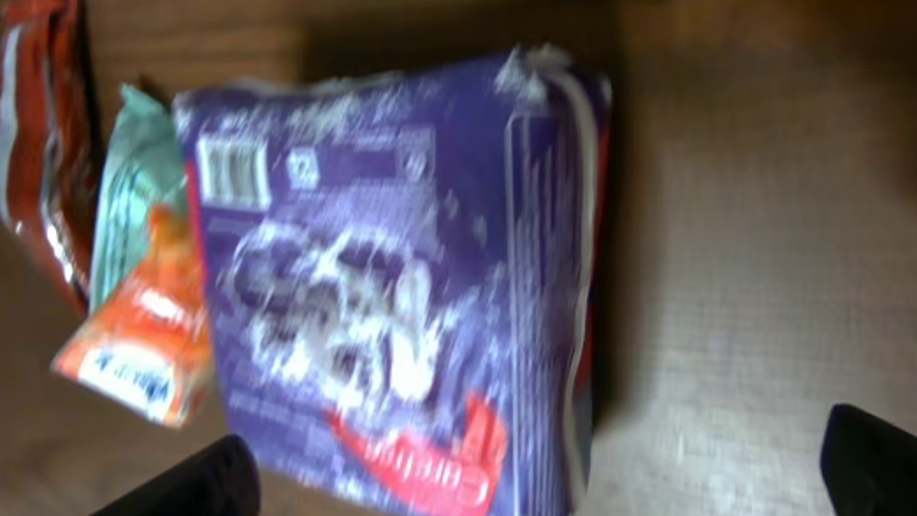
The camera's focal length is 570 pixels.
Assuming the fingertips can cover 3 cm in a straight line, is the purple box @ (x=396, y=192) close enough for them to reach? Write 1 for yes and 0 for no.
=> 0
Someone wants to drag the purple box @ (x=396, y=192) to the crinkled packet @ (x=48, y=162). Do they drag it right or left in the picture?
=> left
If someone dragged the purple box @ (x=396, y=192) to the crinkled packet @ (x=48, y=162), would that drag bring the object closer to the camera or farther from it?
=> farther
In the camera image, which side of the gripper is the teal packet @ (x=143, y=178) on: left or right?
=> left
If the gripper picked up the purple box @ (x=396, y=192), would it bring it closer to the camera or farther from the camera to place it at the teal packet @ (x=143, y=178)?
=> farther
